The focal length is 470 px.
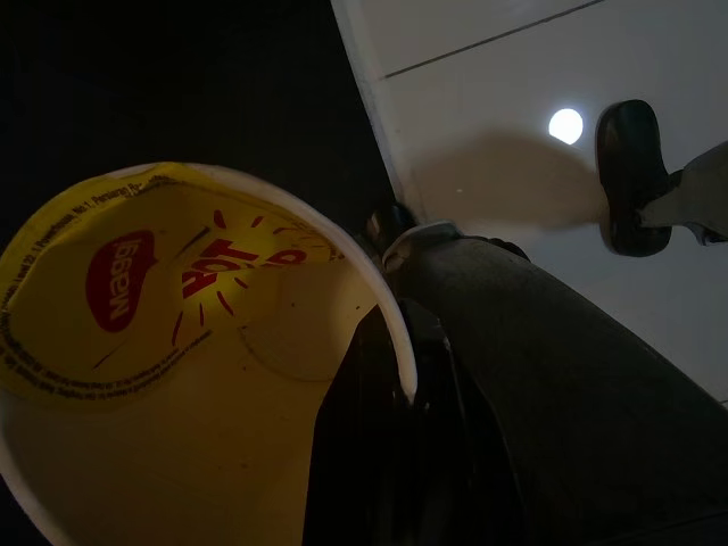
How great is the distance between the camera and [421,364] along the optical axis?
75 mm

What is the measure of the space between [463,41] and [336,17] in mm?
153

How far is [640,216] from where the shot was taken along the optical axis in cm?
54.7

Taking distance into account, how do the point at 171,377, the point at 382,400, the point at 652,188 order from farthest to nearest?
the point at 652,188 → the point at 171,377 → the point at 382,400

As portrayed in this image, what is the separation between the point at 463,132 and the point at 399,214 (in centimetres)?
12.9

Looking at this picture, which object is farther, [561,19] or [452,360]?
[561,19]

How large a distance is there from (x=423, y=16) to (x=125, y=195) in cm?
56.0

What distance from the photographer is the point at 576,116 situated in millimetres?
569

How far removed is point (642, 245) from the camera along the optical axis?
22.43 inches

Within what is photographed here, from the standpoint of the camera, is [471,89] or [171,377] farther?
[471,89]

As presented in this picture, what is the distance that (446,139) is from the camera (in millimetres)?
576

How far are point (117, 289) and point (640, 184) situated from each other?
0.595 metres

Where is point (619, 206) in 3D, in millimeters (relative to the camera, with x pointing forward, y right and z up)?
(569, 309, 81)

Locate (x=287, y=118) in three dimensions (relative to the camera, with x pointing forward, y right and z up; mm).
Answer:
(565, -99, 187)

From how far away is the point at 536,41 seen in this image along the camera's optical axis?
55.1 centimetres

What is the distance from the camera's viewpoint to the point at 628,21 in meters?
0.545

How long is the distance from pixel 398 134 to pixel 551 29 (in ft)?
0.710

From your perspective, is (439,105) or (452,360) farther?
(439,105)

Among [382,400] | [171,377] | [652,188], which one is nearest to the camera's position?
[382,400]

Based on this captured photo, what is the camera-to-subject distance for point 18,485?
73mm

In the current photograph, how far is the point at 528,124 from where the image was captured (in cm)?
57.4

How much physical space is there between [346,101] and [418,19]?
125mm

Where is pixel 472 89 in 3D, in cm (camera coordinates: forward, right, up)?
(56.4, 12.7, 22.3)
